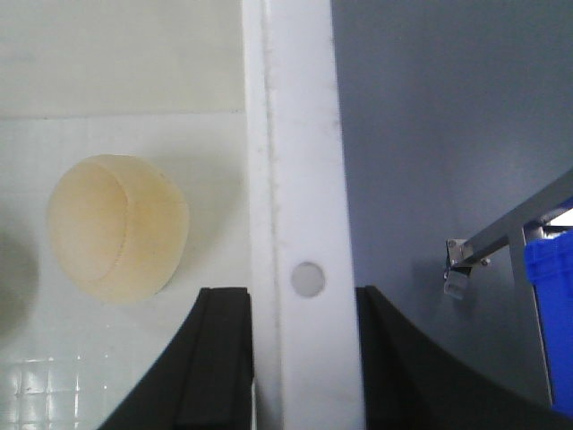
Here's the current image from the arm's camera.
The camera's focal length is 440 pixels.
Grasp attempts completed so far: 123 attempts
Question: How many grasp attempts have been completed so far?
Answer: A total of 123 attempts have been completed so far.

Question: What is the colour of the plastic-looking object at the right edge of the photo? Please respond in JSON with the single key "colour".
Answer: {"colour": "blue"}

Question: Tell me the distance between the yellow ball at (117, 227) and the surface at (82, 89). In cm, please.
Answer: 10.1

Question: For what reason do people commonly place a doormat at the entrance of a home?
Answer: A doormat allows people to wipe dirt and moisture from their shoes before entering.

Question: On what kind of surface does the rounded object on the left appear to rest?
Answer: A pale, whitish surface

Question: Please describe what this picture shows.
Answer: The picture is a close view past a long white bar and black gripper parts, with a rounded pale yellow object on a light surface to the left and a dark grey area with a bright object to the right.

Question: I want to know how far the surface at (418, 309) is from the surface at (132, 124). In cm, please.
Answer: 97.6

